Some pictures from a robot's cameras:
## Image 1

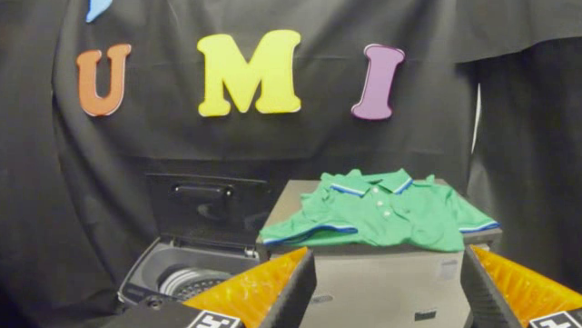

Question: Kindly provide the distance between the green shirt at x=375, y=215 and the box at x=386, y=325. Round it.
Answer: Looks like 0.25 m.

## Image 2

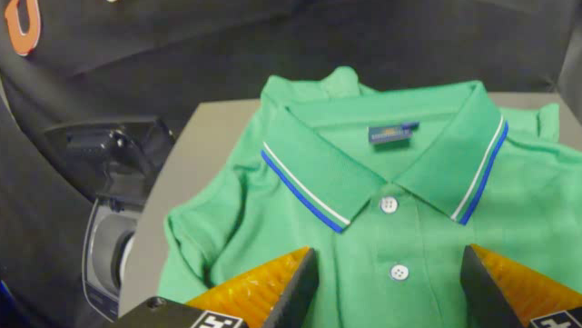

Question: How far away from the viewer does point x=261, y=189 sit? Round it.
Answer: The depth is 0.19 m.

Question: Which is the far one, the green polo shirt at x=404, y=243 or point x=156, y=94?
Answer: Point x=156, y=94 lies farther out.

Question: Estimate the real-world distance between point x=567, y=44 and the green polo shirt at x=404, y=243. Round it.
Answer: Straight line: 0.59 m.

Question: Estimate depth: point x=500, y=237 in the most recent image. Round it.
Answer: 0.11 m.

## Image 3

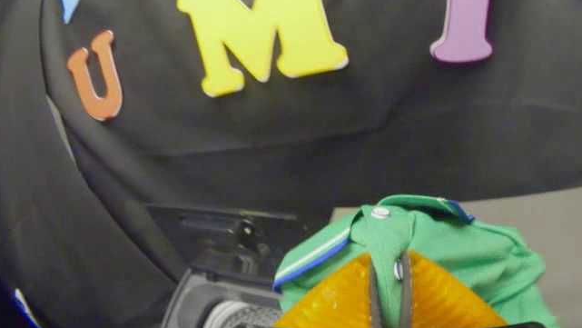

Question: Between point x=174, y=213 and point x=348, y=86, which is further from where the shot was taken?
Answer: The farther one is point x=348, y=86.

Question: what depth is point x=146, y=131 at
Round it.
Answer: I'd estimate 0.82 m.

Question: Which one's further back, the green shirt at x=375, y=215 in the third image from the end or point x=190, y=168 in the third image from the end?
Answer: The farther one is point x=190, y=168 in the third image from the end.

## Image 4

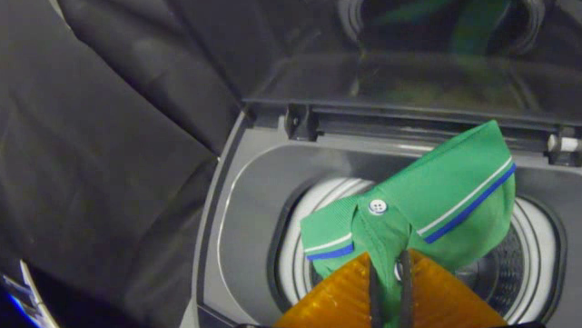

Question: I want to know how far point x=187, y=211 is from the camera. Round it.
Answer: Point x=187, y=211 sits about 1.24 m away.

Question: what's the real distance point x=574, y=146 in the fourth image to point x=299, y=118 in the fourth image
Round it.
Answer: 0.21 m or so.

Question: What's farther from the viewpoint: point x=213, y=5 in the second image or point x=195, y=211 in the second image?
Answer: Point x=213, y=5 in the second image, it's more distant.

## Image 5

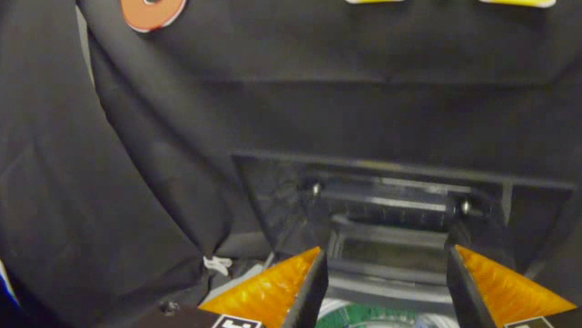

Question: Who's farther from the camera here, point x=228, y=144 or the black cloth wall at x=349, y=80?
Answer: Point x=228, y=144, by depth.

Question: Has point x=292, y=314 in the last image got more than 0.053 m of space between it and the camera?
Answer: yes

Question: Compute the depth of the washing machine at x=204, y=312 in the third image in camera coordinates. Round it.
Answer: 0.59 m or so.

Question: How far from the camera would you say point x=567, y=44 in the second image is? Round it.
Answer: I'd say 0.32 m.

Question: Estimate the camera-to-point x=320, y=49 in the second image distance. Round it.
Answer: About 0.56 m from the camera.

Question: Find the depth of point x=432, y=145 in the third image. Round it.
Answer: Approximately 0.62 m.

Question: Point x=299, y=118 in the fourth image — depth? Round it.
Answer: Roughly 0.23 m.

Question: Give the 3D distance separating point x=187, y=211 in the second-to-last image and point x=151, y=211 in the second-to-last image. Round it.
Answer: I'd say 0.22 m.

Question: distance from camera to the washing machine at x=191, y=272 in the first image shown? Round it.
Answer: I'd say 0.78 m.

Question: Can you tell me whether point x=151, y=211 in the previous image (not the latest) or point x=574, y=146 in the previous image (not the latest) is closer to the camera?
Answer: Point x=574, y=146 in the previous image (not the latest) is closer.

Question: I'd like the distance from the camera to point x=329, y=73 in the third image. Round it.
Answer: About 0.58 m from the camera.

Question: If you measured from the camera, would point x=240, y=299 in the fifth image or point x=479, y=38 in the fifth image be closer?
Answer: Point x=240, y=299 in the fifth image.

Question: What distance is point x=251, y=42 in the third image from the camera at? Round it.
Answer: Looks like 0.58 m.

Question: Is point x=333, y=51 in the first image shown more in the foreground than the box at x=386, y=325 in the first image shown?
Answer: no

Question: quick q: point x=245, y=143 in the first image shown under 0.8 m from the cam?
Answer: no

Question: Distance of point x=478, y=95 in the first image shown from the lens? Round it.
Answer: 0.80 m or so.

